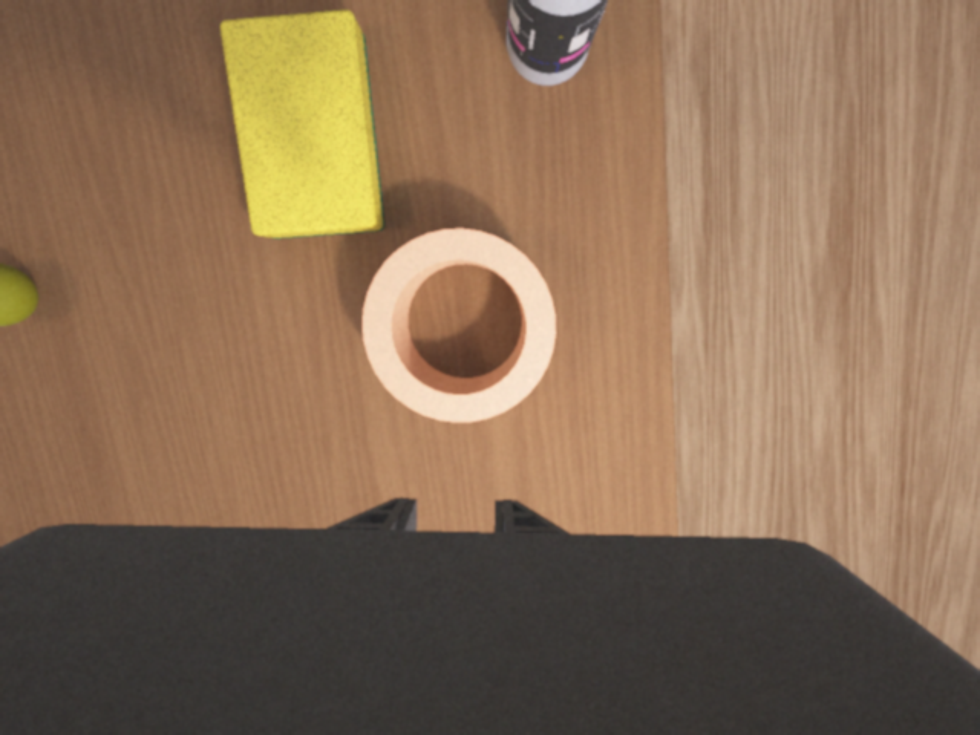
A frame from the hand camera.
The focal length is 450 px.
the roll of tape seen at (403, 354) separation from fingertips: 160 millimetres.
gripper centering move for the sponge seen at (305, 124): 97 millimetres to the left; 155 millimetres up.
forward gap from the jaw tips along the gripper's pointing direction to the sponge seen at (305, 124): 157 millimetres.
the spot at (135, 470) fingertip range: 318 millimetres.
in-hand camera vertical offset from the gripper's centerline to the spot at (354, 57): 189 millimetres up.
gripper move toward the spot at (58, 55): 255 millimetres to the left; 204 millimetres up; 182 millimetres forward.
